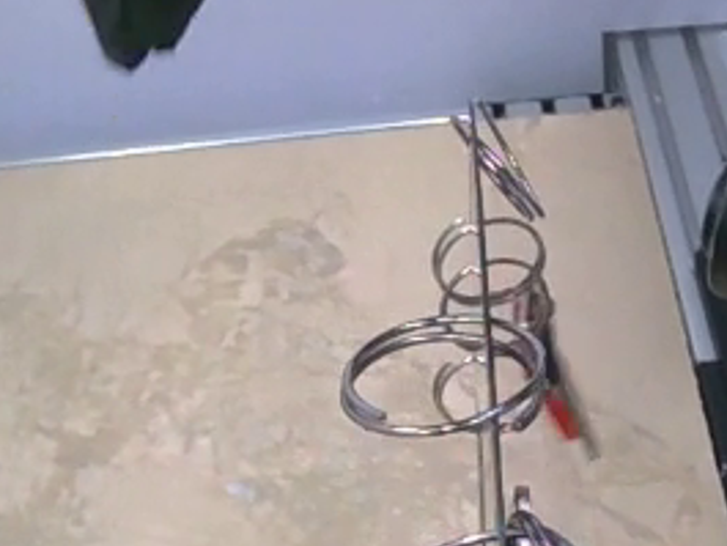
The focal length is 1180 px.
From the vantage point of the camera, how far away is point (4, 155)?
31.13 inches

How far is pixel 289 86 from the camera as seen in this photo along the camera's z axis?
2.474ft

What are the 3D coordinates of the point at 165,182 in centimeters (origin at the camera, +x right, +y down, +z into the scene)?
(-10.4, -4.7, 69.3)

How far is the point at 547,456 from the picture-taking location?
50.9 cm

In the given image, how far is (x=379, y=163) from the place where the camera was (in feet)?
2.230

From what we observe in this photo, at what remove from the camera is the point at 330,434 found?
0.539 m

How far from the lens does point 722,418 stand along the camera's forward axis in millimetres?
499

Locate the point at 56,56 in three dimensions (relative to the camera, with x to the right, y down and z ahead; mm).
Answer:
(-171, -121, 749)

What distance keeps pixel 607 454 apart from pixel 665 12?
32.8 centimetres

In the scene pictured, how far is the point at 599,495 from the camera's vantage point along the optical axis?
0.488 metres

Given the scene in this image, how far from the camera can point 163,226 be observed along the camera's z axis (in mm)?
666

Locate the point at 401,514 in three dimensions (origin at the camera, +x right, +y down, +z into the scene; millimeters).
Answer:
(17, 102, 499)

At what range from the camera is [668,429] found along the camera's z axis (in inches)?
19.96
